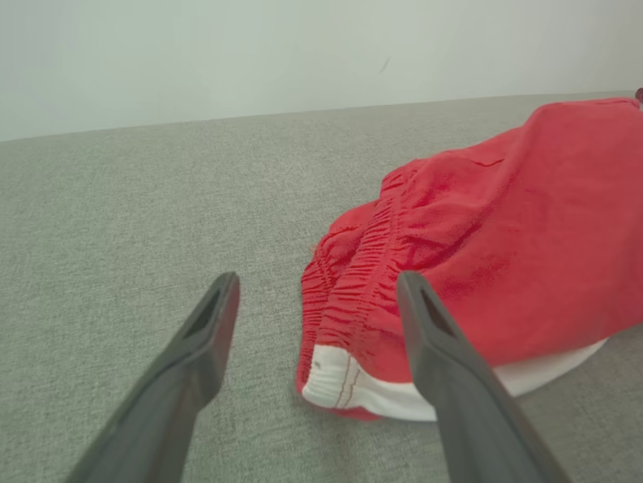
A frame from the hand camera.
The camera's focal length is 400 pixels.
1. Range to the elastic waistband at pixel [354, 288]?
roughly 15.3 cm
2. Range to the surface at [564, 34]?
roughly 65.4 cm
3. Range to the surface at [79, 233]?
roughly 23.9 cm
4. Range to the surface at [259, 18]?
roughly 52.8 cm
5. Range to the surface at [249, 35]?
roughly 53.4 cm
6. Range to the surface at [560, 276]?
roughly 16.6 cm
